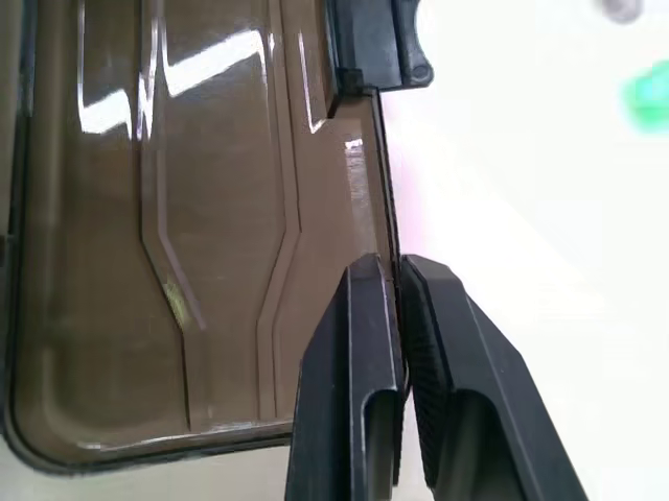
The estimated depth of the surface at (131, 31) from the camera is 12 cm.
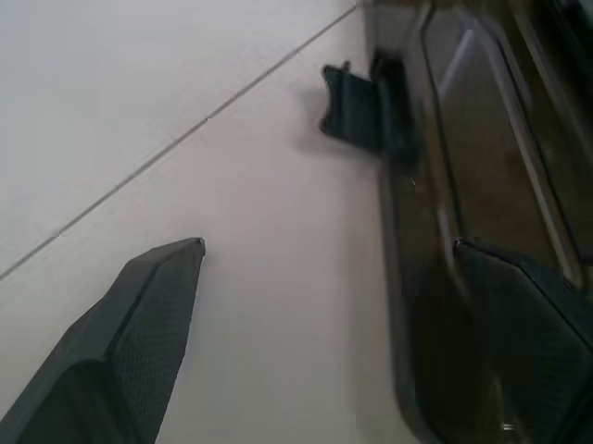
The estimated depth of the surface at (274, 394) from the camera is 9 cm.
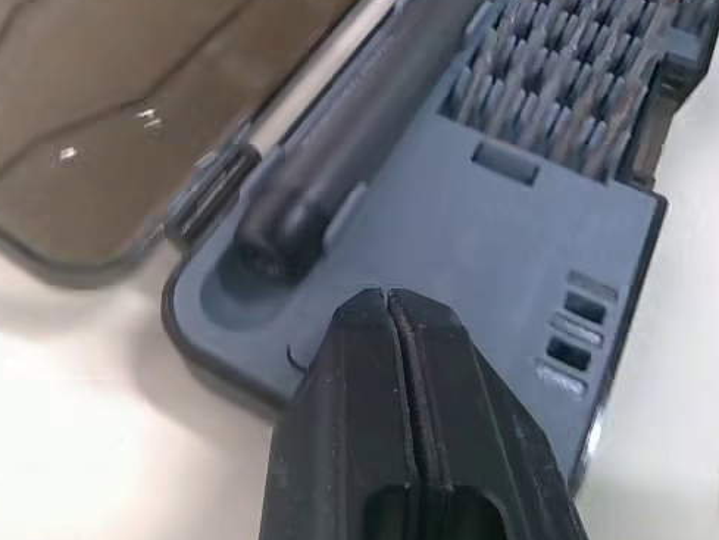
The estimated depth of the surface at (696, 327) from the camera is 12 cm.
